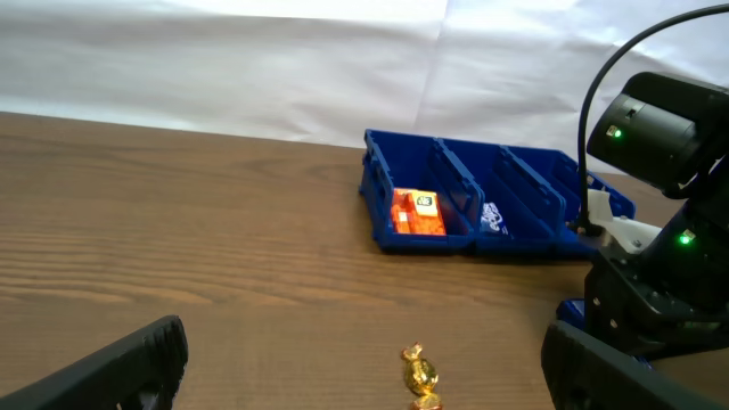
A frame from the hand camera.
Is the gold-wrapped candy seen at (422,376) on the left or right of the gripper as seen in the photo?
I'm going with right.
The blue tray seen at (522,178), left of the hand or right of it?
Looks like right.
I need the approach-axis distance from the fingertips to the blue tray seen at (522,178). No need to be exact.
Looks like 36cm.
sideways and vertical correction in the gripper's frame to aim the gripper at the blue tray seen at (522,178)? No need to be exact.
The gripper should go 18cm right and 10cm down.
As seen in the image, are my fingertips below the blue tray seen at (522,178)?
Yes.
